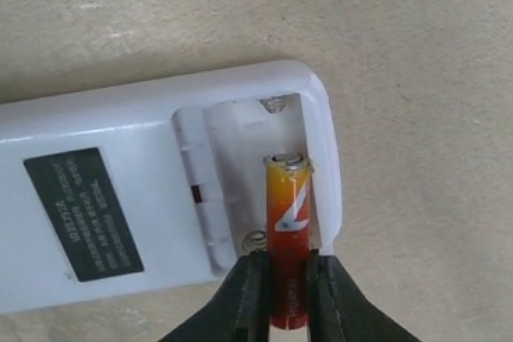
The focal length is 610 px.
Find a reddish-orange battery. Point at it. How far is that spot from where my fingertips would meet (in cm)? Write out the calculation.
Where the fingertips would meet: pixel (290, 252), depth ≈ 14.8 cm
Reddish-orange battery: pixel (289, 165), depth ≈ 13.3 cm
Forward = object depth − fingertip depth = 13.3 − 14.8 = -1.5 cm
Right of the fingertips ≈ 0.0 cm
Down from the fingertips ≈ -2.2 cm
Distance = √(forward² + right² + down²) = √((-1.5)² + 0.0² + (-2.2)²) = 2.7 cm
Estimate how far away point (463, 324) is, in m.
0.191
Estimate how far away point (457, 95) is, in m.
0.153
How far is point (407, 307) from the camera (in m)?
0.186
